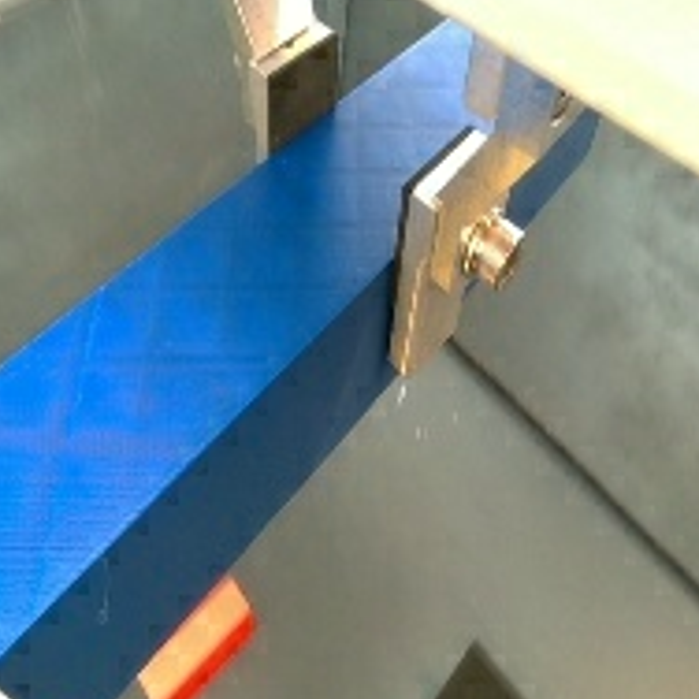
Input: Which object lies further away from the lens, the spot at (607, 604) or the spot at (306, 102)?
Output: spot at (607, 604)
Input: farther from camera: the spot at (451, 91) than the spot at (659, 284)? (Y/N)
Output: N
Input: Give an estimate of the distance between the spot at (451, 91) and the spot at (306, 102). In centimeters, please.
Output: 4.3
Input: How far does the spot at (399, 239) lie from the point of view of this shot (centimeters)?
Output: 13.5
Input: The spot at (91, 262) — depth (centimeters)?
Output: 41.7
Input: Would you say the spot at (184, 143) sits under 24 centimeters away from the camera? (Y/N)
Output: N
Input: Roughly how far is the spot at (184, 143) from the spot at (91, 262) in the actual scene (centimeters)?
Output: 10.2
